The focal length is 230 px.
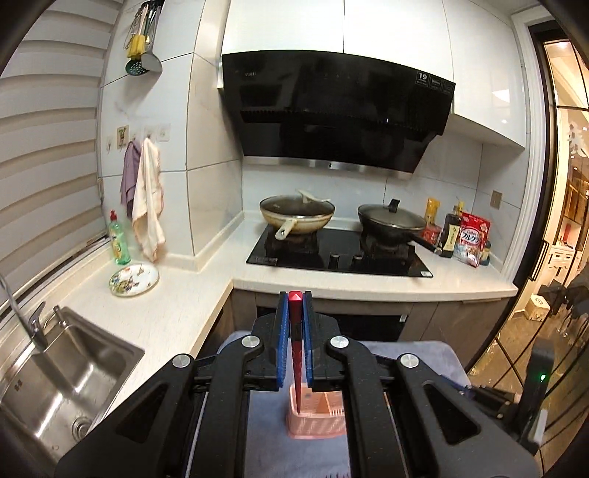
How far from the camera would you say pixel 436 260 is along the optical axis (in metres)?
0.937

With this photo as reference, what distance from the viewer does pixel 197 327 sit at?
1.688ft

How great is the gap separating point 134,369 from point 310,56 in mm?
1034

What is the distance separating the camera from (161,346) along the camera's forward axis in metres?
0.430

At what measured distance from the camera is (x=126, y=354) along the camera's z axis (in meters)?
0.377

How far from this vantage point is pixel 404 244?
0.929 metres

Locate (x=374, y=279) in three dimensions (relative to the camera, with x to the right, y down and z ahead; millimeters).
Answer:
(288, 150, 783)

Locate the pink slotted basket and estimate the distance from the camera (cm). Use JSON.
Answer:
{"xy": [317, 423], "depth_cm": 27.8}

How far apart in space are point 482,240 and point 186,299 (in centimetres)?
130.1

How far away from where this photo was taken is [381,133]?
0.887 metres

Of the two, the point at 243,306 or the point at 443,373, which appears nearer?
the point at 443,373

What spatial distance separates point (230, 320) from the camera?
2.573 ft

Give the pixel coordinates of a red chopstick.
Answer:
[296,353]

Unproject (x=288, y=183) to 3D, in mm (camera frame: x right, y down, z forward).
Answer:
(-36, -297, 1190)

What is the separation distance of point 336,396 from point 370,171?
3.349 ft

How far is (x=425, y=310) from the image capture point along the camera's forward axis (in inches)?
29.66

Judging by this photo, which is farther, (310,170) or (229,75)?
(310,170)

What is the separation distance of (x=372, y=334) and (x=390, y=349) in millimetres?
276

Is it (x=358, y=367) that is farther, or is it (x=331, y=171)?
(x=331, y=171)
